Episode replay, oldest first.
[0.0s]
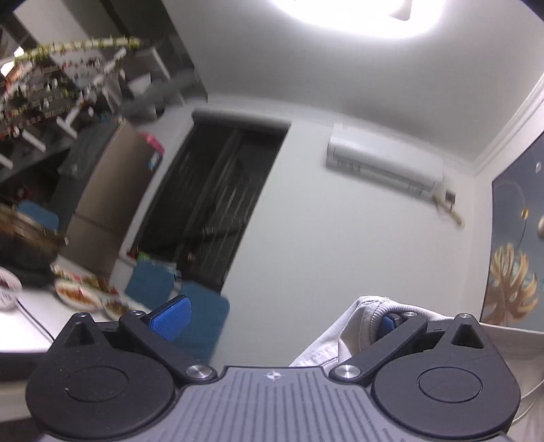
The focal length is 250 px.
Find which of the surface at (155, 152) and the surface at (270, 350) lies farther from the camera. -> the surface at (155, 152)
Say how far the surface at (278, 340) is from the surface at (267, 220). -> 0.76 meters
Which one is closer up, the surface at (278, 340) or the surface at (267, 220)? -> the surface at (278, 340)
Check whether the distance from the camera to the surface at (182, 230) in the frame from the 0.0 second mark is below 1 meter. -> no
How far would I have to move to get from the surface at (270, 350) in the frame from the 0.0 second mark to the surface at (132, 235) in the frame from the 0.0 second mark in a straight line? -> 1.41 meters
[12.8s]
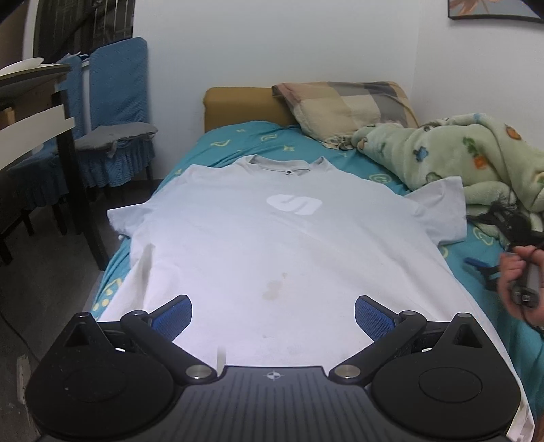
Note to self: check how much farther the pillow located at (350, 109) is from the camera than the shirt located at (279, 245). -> 0.57 meters
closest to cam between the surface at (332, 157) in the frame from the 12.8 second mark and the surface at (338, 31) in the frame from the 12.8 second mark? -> the surface at (332, 157) in the frame from the 12.8 second mark
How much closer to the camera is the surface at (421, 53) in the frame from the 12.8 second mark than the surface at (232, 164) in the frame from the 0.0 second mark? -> 0.99 meters
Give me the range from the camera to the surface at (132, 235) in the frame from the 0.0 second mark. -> 1.86 meters
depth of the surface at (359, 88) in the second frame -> 0.98 meters
